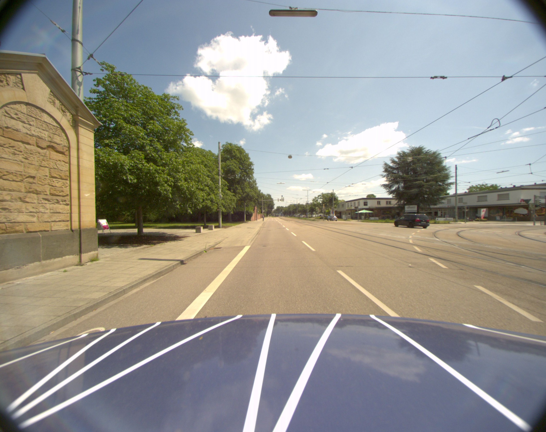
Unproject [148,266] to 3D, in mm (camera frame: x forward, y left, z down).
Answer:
(6287, 4130, 1587)

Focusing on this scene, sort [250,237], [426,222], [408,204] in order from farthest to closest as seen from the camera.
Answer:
[408,204], [426,222], [250,237]

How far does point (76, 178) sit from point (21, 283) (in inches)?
116

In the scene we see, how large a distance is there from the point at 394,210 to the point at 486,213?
19441 mm

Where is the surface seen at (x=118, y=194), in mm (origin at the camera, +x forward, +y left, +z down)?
(9598, 7800, -1189)

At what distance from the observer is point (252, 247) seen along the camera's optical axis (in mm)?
10158

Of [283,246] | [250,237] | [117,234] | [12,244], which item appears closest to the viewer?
[12,244]

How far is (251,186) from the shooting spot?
36.8 meters

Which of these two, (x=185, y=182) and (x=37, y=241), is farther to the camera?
(x=185, y=182)

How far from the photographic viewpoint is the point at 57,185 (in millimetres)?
5247

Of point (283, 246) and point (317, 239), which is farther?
point (317, 239)

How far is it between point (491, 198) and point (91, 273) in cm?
6741

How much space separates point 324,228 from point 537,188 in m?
50.4

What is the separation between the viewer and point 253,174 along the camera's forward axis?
3508 cm

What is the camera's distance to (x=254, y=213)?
49.0 metres

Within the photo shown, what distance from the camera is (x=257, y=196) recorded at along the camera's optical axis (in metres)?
36.4

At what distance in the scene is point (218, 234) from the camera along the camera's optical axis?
1636 cm

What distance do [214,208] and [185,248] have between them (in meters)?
11.4

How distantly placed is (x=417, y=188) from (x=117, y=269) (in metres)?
53.0

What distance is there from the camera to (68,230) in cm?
548

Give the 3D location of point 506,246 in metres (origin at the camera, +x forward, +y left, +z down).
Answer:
(9.49, -11.52, 1.41)

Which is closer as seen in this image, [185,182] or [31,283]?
[31,283]

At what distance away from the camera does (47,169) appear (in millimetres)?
5020
